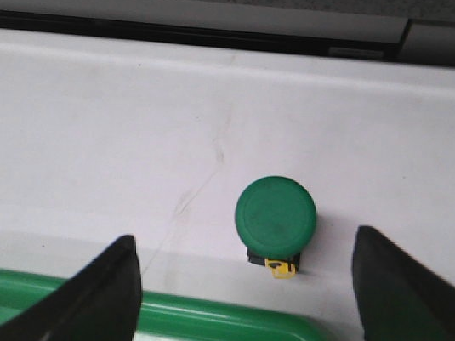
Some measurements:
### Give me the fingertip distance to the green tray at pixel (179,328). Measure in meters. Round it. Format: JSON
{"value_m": 0.13}

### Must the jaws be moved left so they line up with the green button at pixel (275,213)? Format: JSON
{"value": false}

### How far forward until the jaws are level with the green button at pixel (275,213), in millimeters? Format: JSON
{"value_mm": 64}

